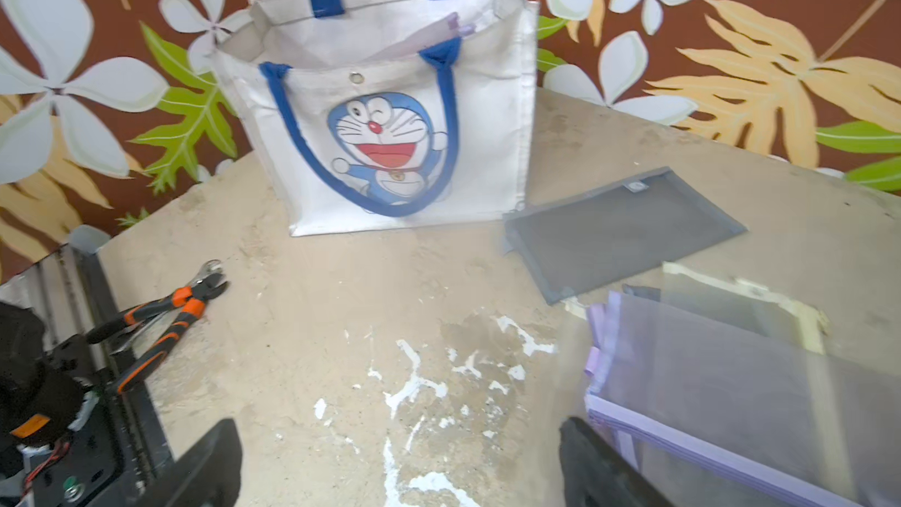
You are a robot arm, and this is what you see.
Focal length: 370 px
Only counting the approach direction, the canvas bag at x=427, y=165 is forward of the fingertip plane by 0.348 meters.
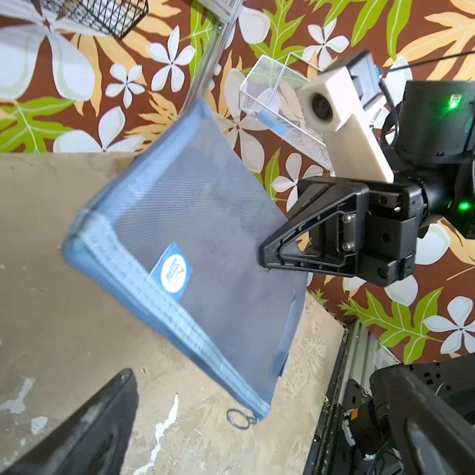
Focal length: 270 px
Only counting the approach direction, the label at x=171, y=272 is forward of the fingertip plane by 0.037 meters.
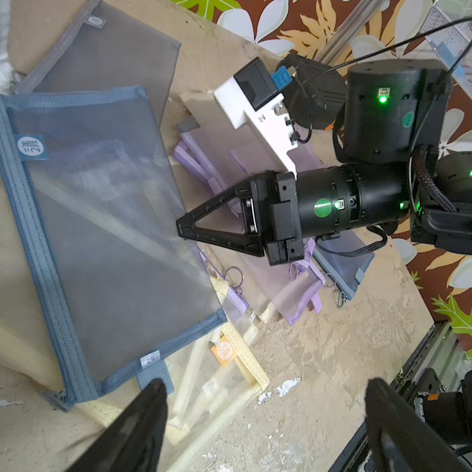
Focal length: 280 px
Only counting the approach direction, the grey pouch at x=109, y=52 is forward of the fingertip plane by 0.344 meters.
